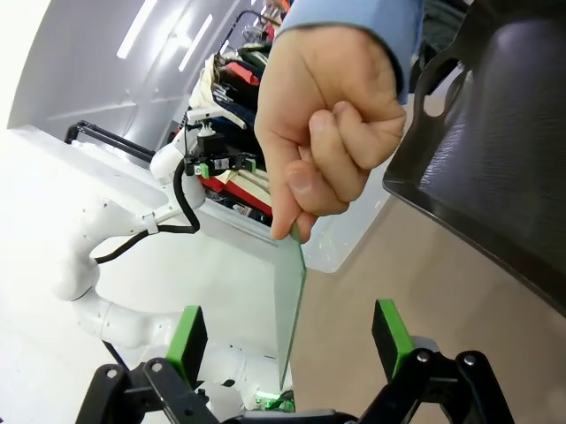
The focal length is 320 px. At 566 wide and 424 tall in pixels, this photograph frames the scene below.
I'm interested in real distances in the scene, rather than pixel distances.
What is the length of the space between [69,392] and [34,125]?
218.0 centimetres

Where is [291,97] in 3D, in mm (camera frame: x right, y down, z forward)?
(5, -72, 181)

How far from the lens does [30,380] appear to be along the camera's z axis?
182.7cm

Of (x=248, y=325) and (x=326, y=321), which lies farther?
(x=248, y=325)

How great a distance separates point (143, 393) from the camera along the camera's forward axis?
87 millimetres

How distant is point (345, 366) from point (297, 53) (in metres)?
0.434

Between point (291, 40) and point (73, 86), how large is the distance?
9.072 ft

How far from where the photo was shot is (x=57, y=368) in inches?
81.63

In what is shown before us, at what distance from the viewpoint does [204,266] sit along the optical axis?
6.144 ft

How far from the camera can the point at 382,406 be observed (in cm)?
7.5

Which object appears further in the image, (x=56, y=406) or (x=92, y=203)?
(x=56, y=406)

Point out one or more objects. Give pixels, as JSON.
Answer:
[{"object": "PCB", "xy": [288, 300]}]

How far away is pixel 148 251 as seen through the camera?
1.810 metres

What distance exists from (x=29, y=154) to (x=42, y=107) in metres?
0.536

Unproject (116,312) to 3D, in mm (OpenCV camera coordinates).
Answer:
(-427, 238, 718)

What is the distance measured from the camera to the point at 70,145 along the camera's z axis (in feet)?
5.761

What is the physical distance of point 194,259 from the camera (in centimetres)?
185.2

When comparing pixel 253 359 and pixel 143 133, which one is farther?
pixel 143 133
